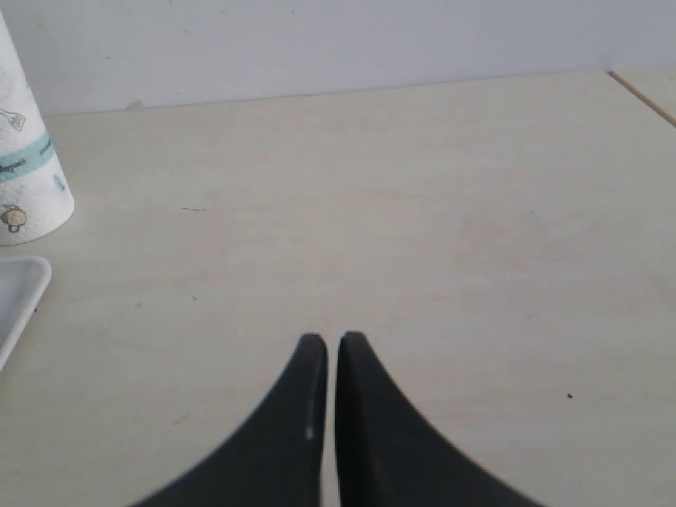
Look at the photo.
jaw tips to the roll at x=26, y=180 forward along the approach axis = 31.3 cm
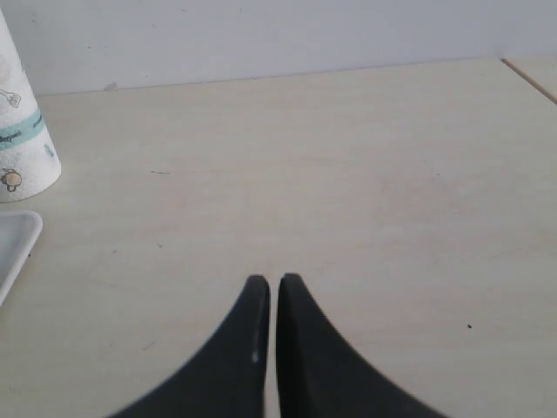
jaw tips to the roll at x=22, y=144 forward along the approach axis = 31.3 cm
